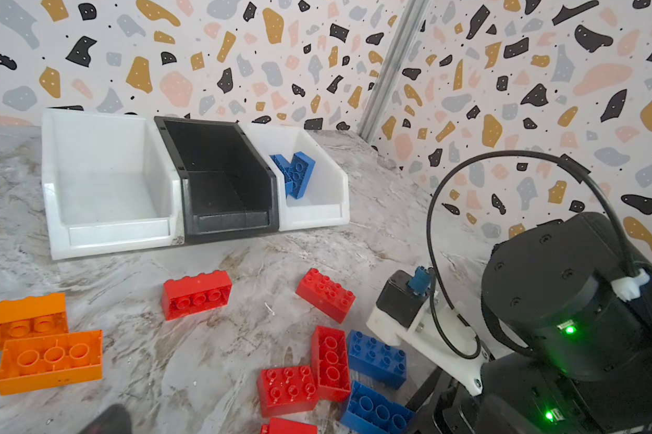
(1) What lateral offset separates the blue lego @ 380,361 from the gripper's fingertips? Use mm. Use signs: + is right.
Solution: 83
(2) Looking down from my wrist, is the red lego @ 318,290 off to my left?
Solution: nope
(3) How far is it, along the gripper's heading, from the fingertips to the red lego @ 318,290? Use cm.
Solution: 27.2
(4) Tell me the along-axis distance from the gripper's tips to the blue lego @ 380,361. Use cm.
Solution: 20.2
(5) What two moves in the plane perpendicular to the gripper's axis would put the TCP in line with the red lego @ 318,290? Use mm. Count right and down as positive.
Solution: (21, 158)
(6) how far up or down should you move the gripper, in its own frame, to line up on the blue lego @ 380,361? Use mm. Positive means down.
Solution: 191
